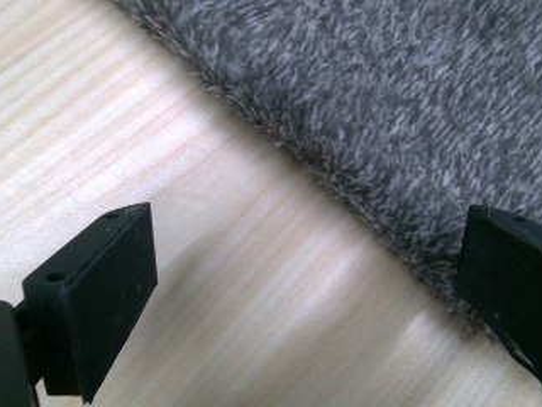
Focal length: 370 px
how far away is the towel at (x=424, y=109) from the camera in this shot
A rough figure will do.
12 cm.
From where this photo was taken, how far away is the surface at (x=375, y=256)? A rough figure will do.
12 cm.
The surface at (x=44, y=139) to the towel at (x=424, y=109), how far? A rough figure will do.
12 cm.
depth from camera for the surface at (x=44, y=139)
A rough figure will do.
12 cm.
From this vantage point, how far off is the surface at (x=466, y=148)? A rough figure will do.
12 cm.
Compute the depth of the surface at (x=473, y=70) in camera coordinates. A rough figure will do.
12 cm.
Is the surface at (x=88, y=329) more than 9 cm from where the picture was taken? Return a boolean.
False
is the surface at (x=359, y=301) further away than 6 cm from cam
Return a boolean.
True
